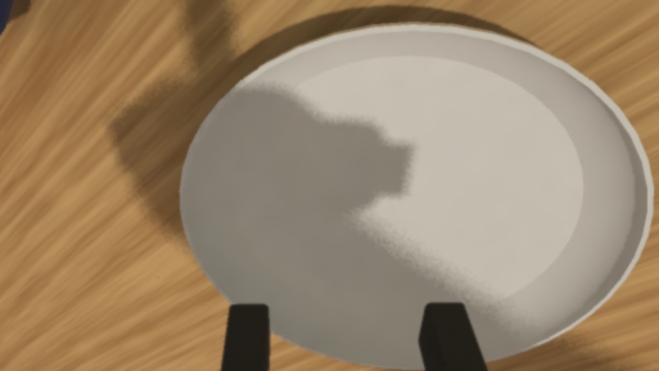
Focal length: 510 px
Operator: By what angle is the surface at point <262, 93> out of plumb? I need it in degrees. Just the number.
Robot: 54
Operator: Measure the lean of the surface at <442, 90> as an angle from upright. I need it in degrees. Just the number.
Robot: 90
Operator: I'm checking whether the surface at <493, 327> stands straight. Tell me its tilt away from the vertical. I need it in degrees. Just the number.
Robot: 49
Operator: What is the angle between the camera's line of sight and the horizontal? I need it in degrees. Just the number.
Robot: 51
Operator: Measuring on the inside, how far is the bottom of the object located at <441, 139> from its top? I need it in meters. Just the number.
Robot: 0.015
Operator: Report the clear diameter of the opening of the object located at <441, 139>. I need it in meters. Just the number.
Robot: 0.151
